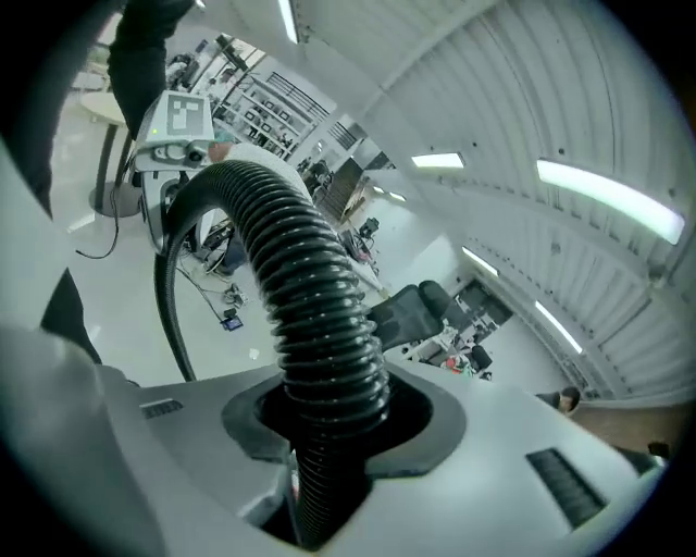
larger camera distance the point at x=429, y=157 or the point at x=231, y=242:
the point at x=429, y=157
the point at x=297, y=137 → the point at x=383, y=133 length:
1.96 m
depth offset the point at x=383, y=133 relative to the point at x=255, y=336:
1.91 m
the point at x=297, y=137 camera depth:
3.04 m
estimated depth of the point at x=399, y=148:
3.12 m
